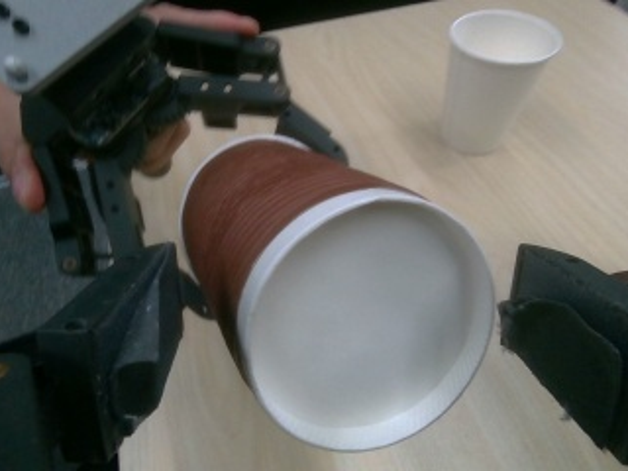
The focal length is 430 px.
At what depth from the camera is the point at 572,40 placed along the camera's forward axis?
466mm

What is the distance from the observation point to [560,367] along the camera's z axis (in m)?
0.080

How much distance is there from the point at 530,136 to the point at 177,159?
30.7cm

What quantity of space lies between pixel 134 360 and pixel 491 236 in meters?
0.291

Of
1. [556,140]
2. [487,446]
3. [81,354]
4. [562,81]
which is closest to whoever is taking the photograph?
[81,354]

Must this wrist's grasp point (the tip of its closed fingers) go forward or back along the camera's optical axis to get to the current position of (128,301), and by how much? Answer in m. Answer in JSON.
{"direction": "back", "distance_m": 0.042}

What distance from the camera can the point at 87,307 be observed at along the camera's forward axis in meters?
0.067

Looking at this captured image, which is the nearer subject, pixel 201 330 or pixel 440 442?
pixel 440 442

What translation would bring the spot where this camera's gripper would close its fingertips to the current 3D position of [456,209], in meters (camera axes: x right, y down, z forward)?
(0.102, -0.027, 0.215)

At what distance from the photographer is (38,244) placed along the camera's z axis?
3.362 feet

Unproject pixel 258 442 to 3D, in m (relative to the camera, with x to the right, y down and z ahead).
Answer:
(-0.030, 0.112, 0.229)

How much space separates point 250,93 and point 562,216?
0.256 metres

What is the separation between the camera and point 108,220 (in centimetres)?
17.2

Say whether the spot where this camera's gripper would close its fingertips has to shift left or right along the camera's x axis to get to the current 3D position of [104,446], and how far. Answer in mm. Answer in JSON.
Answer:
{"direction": "left", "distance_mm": 38}

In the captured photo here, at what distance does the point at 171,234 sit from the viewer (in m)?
0.315

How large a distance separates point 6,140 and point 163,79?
0.073m

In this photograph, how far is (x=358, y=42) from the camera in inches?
18.56

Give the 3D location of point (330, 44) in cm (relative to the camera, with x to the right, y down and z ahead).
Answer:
(1.8, -21.2, 47.1)

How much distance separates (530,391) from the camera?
0.803 ft

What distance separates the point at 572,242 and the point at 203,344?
0.868 ft

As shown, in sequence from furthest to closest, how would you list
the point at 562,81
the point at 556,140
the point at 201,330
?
the point at 562,81 > the point at 556,140 > the point at 201,330

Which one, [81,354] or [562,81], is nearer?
[81,354]

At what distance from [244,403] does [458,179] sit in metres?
0.234

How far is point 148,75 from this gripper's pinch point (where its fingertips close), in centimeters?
12.5

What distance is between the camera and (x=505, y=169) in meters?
0.351

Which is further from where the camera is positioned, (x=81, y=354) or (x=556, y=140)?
(x=556, y=140)

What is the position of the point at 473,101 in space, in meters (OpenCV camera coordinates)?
(0.120, -0.101, 0.322)
